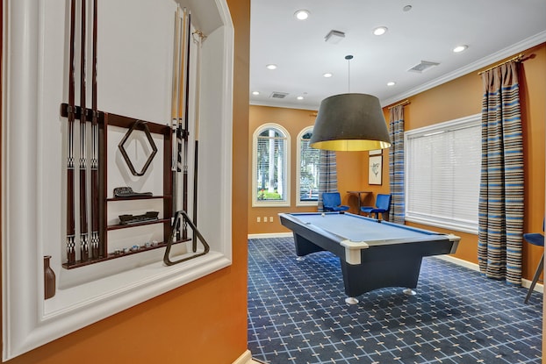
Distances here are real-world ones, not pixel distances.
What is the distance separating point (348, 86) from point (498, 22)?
2.40 metres

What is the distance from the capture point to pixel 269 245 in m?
5.51

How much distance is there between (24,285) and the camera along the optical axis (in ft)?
2.80

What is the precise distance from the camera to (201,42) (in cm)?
181

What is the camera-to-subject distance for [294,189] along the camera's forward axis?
641 centimetres

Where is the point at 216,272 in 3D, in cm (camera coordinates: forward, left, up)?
(167, 34, -55)

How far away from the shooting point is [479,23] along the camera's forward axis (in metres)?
3.04

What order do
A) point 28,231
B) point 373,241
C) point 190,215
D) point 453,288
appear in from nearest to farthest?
point 28,231, point 190,215, point 373,241, point 453,288

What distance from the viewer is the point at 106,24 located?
1306mm

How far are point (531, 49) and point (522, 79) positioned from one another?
1.15ft

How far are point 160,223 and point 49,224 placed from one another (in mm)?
532

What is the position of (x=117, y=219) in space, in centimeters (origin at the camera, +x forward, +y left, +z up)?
(139, 79, -19)

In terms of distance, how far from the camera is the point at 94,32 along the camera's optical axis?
121cm

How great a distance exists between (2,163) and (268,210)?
18.1 ft

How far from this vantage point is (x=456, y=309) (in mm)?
2819

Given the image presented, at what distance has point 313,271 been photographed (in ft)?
13.0

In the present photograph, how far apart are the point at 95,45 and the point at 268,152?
5158mm

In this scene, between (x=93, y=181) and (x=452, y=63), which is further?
(x=452, y=63)

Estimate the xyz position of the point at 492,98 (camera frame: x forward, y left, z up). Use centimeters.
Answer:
(375, -300, 114)

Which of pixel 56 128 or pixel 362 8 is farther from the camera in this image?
pixel 362 8

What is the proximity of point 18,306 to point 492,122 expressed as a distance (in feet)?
16.1

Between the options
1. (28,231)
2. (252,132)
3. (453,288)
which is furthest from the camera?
(252,132)

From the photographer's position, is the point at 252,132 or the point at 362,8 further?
the point at 252,132
